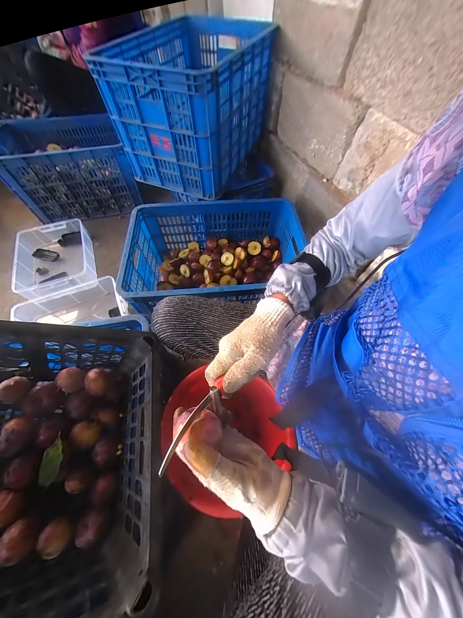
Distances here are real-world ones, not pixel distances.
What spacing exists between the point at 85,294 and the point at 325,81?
42.95 inches

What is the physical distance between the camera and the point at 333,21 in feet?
1.65

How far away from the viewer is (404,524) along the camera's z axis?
7.37 inches

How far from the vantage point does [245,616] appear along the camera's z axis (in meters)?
0.25

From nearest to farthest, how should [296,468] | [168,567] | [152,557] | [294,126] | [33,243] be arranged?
1. [152,557]
2. [296,468]
3. [168,567]
4. [294,126]
5. [33,243]

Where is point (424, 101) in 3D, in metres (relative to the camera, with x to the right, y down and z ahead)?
(0.391, -0.422, 0.413)

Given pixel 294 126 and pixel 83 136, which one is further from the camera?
pixel 83 136

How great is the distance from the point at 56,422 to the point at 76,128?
1401mm

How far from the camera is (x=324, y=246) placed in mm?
310

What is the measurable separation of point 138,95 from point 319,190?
0.62 m

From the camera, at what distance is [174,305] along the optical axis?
1.194ft

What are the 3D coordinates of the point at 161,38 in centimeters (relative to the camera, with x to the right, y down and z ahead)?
(-22.7, -87.1, 65.6)

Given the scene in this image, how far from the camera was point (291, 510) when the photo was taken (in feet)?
0.63

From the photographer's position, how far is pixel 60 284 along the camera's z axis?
2.607 ft

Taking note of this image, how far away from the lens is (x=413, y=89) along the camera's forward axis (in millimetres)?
420

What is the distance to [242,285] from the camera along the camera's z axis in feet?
1.74

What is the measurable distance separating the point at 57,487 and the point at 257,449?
17.41 inches

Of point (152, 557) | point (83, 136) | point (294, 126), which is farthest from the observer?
point (83, 136)

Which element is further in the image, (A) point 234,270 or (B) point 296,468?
(A) point 234,270

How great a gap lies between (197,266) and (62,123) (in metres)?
1.10

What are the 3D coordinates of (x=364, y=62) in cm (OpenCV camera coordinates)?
(31.2, -57.6, 47.6)

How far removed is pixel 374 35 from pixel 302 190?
14.93 inches

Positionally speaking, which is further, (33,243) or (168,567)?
(33,243)
